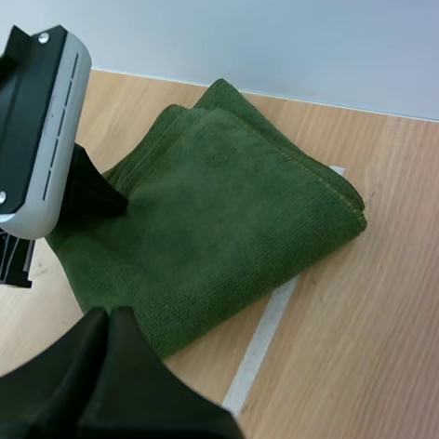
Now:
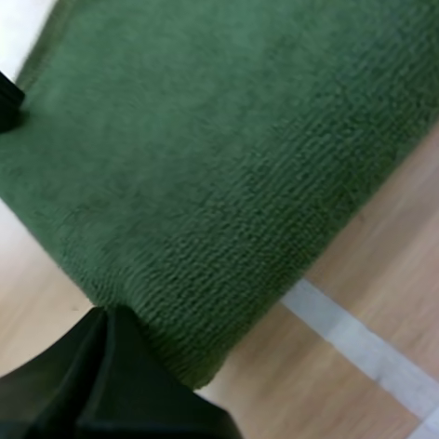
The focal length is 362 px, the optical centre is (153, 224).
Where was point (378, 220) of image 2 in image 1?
hidden
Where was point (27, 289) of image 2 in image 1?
out of view
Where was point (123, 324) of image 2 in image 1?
on the gripper
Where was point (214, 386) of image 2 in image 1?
out of view
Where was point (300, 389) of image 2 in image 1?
out of view
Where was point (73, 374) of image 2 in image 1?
on the gripper
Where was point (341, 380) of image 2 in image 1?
out of view
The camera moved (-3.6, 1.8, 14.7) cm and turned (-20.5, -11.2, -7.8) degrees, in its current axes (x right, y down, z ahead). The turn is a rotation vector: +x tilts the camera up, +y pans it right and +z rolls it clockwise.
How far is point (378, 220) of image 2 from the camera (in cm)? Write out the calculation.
In image 1: hidden, so can't triangulate
Estimated depth ≈ 12.7 cm
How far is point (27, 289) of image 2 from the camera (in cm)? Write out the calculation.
In image 1: out of view, so can't triangulate
Estimated depth ≈ 19.7 cm
